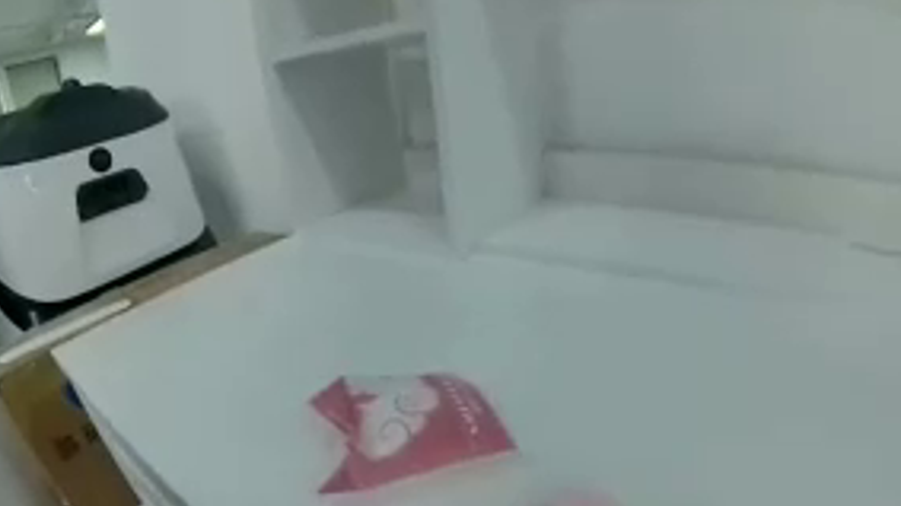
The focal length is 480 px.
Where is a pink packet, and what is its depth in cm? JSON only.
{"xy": [402, 428], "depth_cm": 25.3}
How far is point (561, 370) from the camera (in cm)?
33.8
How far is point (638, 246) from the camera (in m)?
0.52
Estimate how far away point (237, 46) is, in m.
0.97
